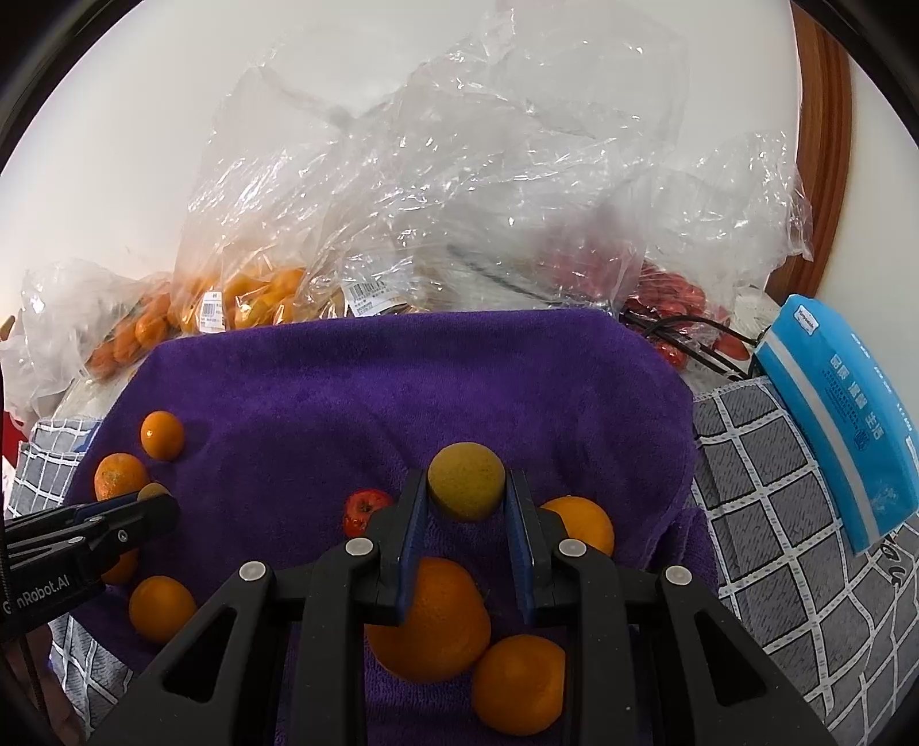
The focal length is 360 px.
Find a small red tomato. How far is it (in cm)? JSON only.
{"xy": [362, 503], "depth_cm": 12.8}
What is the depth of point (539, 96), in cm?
10.3
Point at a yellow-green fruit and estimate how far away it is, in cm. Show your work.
Position in the image: (464, 475)
Edge pixels: (439, 452), (495, 508)
Span in pixels = √((495 − 439)² + (508 − 452)²) = 79 px
Actual span ≈ 2.6 cm
Distance = focal length × actual span / span in pixels = 360 × 2.6 / 79 = 11.8 cm
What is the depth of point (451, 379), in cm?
19.5
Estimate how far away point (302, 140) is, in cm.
19.9
